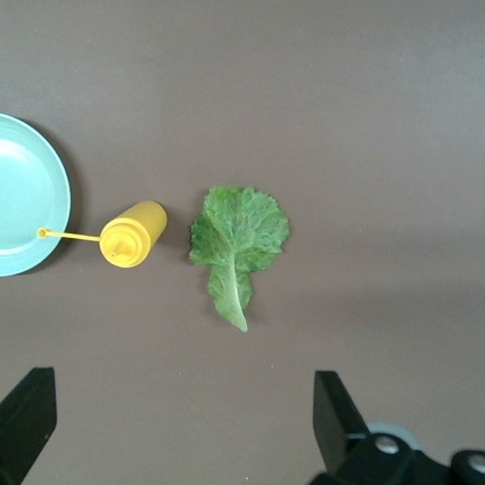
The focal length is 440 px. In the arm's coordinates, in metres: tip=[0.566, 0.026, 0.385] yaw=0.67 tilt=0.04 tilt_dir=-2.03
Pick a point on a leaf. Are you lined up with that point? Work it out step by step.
Leaf: at (239, 232)
Going straight down, the gripper lands at: (217, 229)
Gap right in the image ≈ 0.027 m
Gap up in the image ≈ -0.005 m
Image right, in the arm's axes = (cos(yaw), sin(yaw)) = (cos(0.67), sin(0.67)) = (0.784, 0.621)
Image up, in the arm's axes = (-sin(yaw), cos(yaw)) = (-0.621, 0.784)
Move = gap right * image right + gap up * image up = 0.027 * (0.784, 0.621) + (-0.005) * (-0.621, 0.784) = (0.024, 0.013) m
New position = tip + move = (0.566, 0.026) + (0.024, 0.013) = (0.590, 0.039) m
Distance to move = sqrt(0.024^2 + 0.013^2) = 0.027 m
Lined up (within 0.02 m)? 0.027 >= 0.02, so no
